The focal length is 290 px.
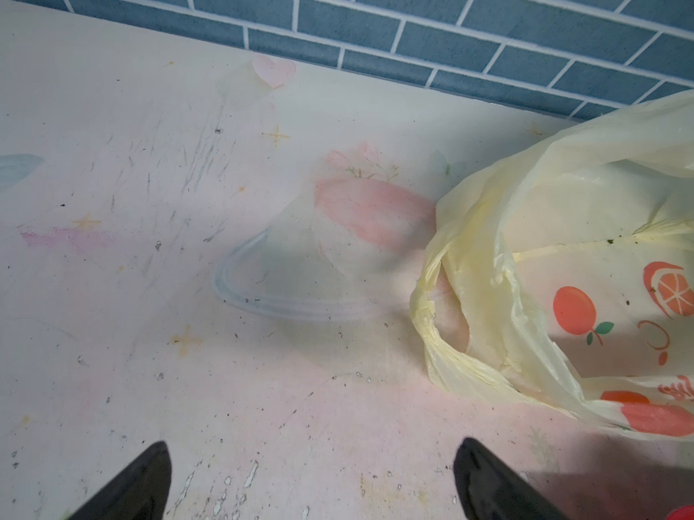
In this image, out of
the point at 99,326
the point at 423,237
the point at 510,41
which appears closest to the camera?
the point at 99,326

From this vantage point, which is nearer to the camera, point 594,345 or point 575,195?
point 594,345

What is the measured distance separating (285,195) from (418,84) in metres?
0.25

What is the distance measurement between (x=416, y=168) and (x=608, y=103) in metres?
0.33

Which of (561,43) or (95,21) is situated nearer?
(95,21)

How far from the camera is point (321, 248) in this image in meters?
0.27

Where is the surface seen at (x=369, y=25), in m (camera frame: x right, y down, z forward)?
(0.023, -0.249, 0.342)

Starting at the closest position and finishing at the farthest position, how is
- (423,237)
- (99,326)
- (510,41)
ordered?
(99,326)
(423,237)
(510,41)

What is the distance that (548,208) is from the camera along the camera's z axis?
13.98 inches

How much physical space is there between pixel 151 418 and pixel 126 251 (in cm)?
12.8

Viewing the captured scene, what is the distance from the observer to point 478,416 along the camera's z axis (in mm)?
250

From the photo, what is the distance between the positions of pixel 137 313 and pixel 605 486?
0.40m

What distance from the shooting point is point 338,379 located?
0.764 ft

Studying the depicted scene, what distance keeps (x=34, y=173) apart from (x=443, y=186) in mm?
394

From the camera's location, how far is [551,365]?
0.20 m

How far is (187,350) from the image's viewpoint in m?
0.21

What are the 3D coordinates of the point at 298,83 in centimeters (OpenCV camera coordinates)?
(-5.9, -19.3, 34.2)

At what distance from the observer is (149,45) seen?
31.2cm

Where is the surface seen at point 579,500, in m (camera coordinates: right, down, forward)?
(0.182, 0.178, 0.245)

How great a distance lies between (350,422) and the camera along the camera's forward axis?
224 millimetres

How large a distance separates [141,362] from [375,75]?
40.3 centimetres

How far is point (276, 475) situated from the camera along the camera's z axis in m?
0.20
